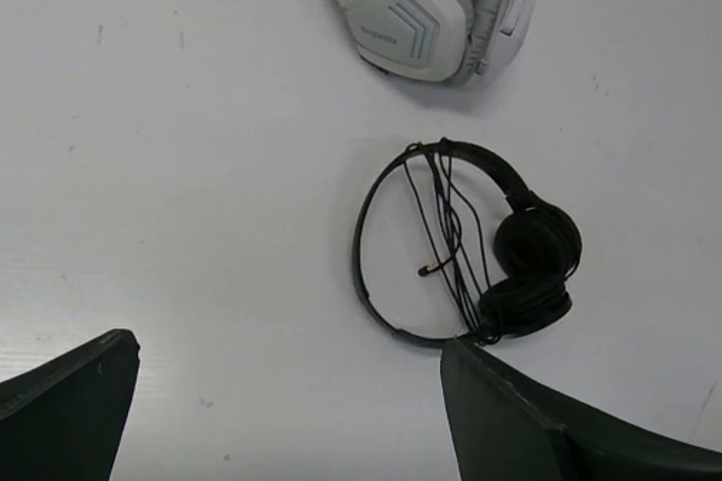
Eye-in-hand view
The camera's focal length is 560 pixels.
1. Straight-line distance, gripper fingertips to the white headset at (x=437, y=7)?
374 millimetres
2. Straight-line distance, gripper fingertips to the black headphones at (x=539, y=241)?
358 millimetres
